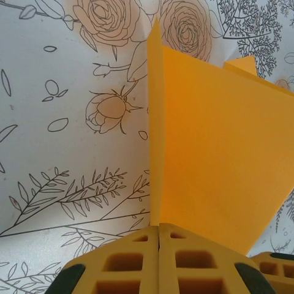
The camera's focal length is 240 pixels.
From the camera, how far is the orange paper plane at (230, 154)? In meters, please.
0.11
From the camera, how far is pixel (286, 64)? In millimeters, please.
177
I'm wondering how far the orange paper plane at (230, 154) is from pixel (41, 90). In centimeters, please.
8
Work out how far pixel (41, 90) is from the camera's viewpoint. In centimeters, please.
9
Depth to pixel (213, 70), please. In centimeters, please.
11
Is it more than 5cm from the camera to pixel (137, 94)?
Yes.
